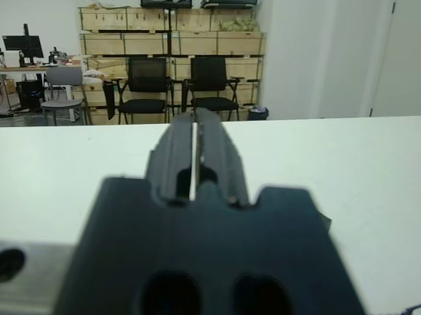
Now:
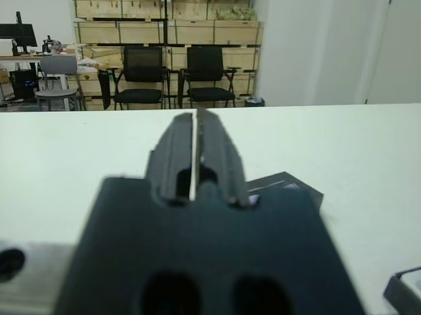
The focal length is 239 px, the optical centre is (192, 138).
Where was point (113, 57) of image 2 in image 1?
[118, 68]
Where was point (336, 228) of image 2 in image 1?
[344, 256]
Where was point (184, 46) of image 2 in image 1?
[188, 57]
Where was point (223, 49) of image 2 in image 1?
[226, 60]
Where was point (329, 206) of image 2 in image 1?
[337, 230]
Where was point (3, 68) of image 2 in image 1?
[10, 78]
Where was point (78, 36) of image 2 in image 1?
[83, 48]
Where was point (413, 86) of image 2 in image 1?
[418, 95]
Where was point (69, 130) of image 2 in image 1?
[72, 146]
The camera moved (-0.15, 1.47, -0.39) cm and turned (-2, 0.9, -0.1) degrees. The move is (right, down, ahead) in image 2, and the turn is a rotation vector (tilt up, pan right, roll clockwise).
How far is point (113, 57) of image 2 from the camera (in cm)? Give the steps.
Match in image 1: (118, 68)
Lens distortion: small
Without the rotation = (118, 68) rotated by (2, -0.9, 0.1) degrees = (113, 58)
Disparity in y = 58 - 57 = 1 px, too small to triangulate
Depth by eye ≈ 283.0 cm
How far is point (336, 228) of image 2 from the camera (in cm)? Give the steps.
Match in image 1: (344, 256)
Lens distortion: small
Without the rotation = (344, 256) rotated by (2, -0.9, 0.1) degrees = (336, 245)
Disparity in y = 245 - 228 = 17 px
Pixels from centre = 245 - 138 = 107 px
Depth = (focal length * move down - pixels from centre * move ahead) / disparity = (239 * 1.47 - 107 * (-0.39)) / 17 = (351.33 - (-41.73)) / 17 = 393.06 / 17 = 23.1 cm
